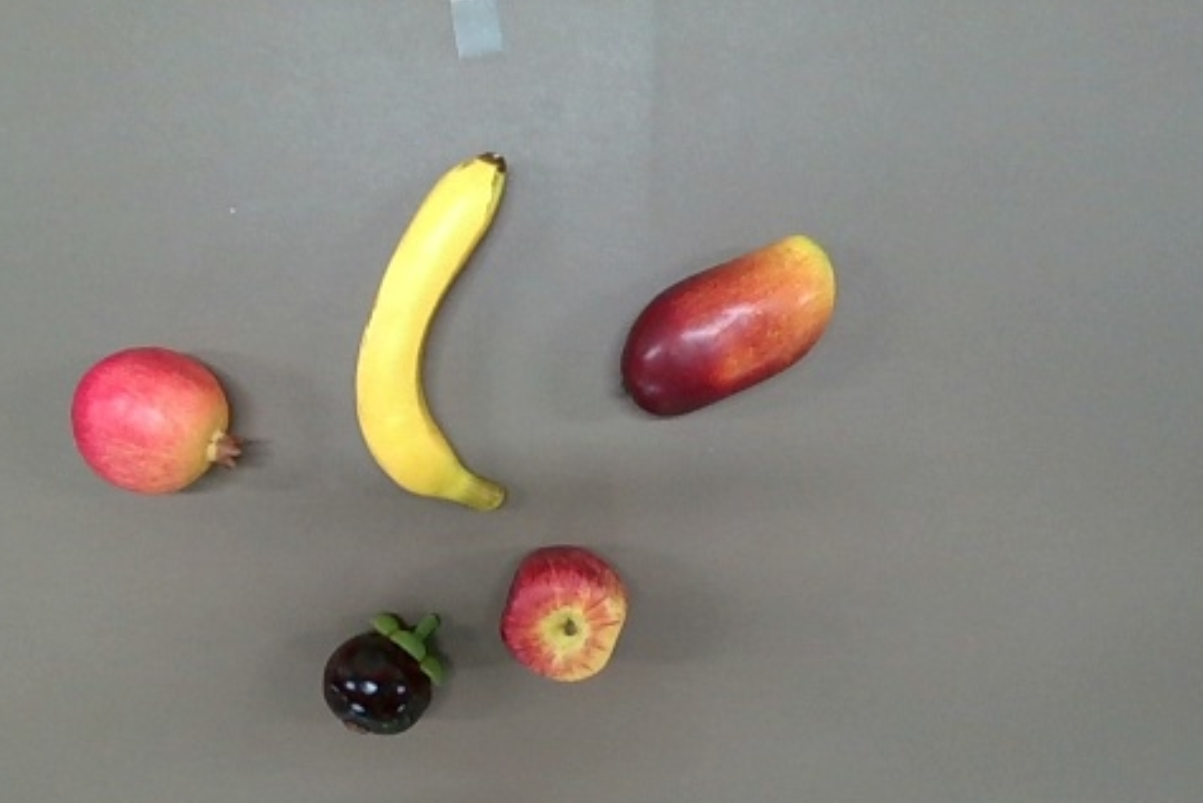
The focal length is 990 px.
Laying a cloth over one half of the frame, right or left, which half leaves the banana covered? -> left
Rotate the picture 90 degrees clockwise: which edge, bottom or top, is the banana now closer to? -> top
